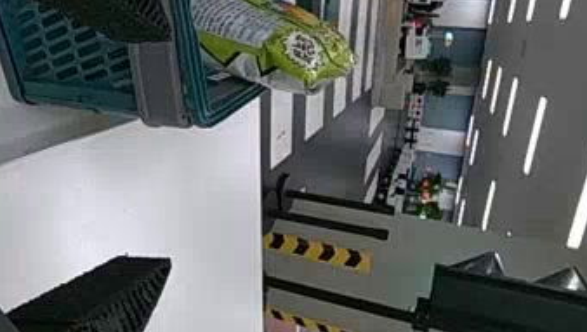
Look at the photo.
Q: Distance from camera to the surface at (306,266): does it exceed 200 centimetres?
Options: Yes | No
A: Yes
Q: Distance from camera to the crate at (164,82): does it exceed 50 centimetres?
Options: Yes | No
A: No
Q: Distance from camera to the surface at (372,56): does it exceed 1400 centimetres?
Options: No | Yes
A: No
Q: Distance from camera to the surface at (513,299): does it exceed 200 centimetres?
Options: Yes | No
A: No
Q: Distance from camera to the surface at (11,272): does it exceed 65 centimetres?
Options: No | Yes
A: No
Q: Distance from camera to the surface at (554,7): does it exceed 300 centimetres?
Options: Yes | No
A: Yes
